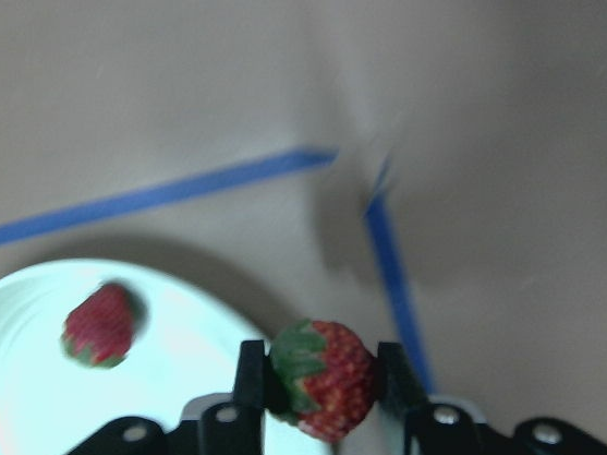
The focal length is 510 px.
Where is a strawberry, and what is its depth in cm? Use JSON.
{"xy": [324, 367], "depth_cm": 14.2}
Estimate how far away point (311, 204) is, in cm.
21.6
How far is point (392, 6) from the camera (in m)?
0.194
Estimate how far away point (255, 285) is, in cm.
22.8
